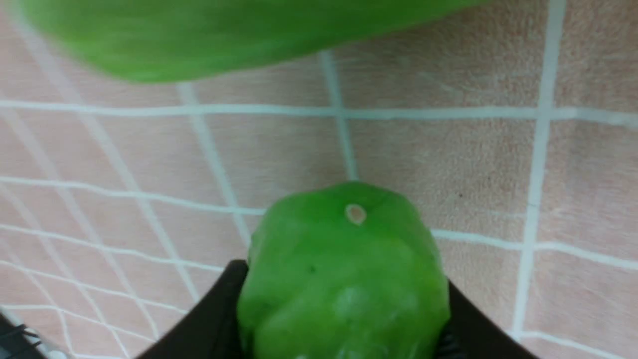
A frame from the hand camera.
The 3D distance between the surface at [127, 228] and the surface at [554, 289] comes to 17.5 cm.
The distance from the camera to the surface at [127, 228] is 20.8 cm.
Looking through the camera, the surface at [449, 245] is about 14.3 cm away.
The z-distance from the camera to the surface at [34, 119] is 18.0 cm.
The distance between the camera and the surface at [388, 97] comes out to 11.7 cm.
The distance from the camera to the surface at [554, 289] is 13.7 cm.
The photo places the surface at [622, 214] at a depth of 11.3 cm.
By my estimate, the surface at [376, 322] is 7.6 cm from the camera.
